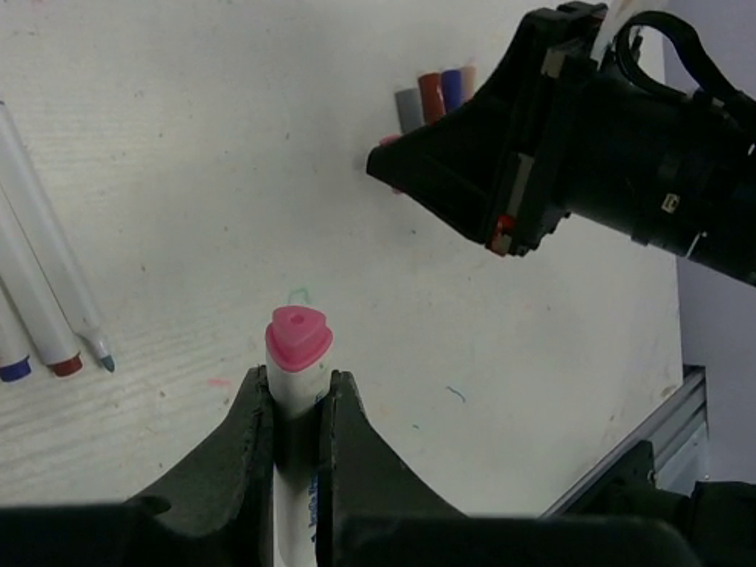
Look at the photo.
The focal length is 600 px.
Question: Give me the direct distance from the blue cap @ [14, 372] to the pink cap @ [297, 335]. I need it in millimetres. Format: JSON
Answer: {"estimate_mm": 149}

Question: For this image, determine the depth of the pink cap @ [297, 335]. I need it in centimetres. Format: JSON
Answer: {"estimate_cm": 11.0}

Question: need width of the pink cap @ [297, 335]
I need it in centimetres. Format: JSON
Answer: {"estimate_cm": 1.2}

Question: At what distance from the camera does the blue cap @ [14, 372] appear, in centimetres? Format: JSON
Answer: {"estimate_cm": 20.9}

